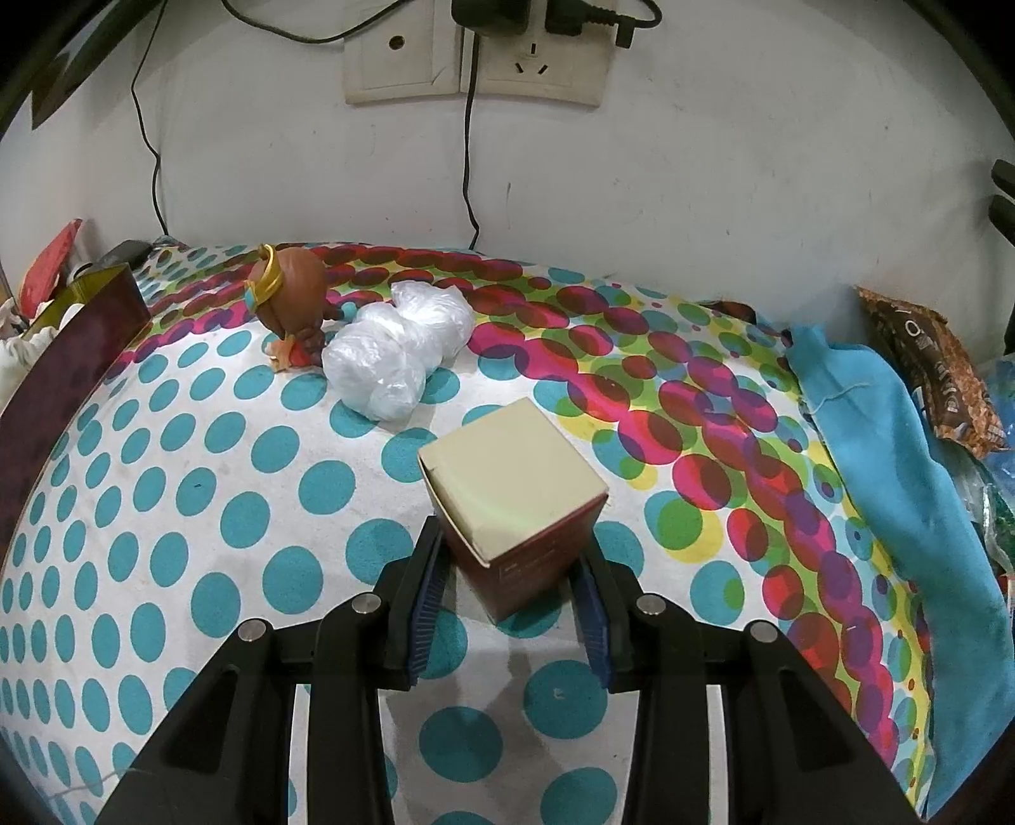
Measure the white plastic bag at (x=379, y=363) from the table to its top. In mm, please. About 35 mm
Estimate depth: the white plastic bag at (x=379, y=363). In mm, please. About 139 mm
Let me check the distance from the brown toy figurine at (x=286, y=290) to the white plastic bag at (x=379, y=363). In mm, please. About 56 mm
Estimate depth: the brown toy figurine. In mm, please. About 137 mm
